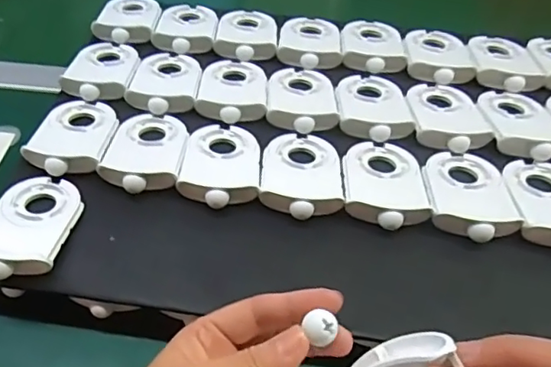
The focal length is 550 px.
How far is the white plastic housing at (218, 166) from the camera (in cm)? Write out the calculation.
Endpoints: (179, 171), (260, 170)
Physical size: about 6.0 cm
Size in pixels = sqrt((260 - 179)^2 + (171 - 170)^2) = 81 px
Distance = focal length * physical size / size in pixels = 550 * 6.0 / 81 = 40.7 cm
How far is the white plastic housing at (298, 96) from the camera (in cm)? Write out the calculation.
Endpoints: (265, 114), (339, 114)
Physical size: about 6.2 cm
Size in pixels = 339 - 265 = 74 px
Distance = focal length * physical size / size in pixels = 550 * 6.2 / 74 = 46.1 cm
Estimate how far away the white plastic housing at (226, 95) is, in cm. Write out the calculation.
Endpoints: (196, 97), (266, 97)
Physical size: about 6.0 cm
Size in pixels = 266 - 196 = 70 px
Distance = focal length * physical size / size in pixels = 550 * 6.0 / 70 = 47.1 cm
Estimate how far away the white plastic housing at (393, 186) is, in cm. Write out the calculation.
Endpoints: (344, 206), (432, 206)
Physical size: about 6.3 cm
Size in pixels = 432 - 344 = 88 px
Distance = focal length * physical size / size in pixels = 550 * 6.3 / 88 = 39.4 cm
